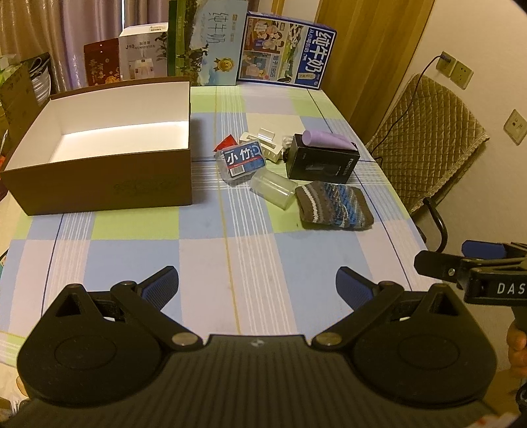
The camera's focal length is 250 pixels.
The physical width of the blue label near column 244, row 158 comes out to 0.052 m.
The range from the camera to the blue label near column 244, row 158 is 0.432 m.
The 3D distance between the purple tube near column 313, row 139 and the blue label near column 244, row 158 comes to 0.127 m.
